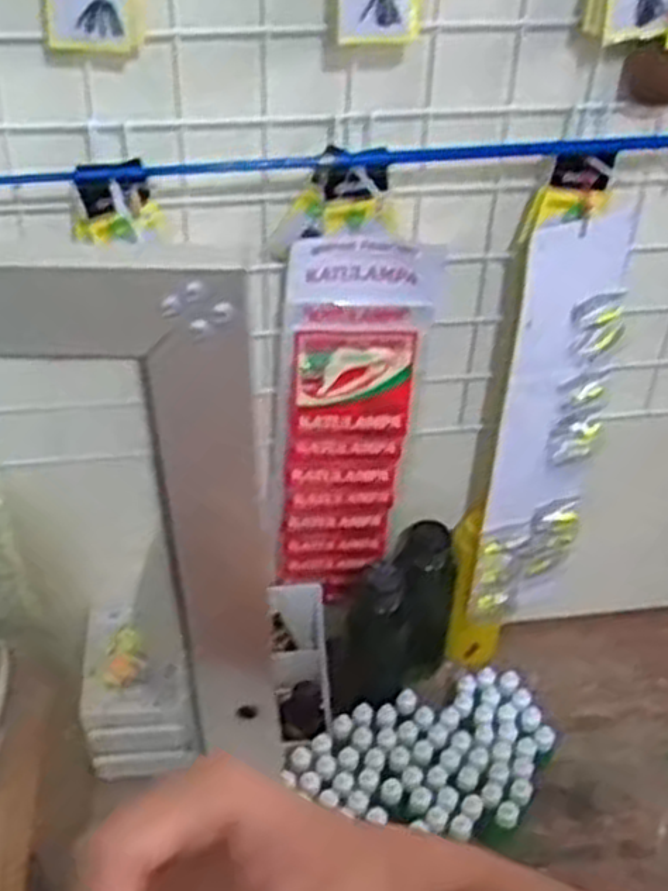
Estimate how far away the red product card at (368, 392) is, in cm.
93.1
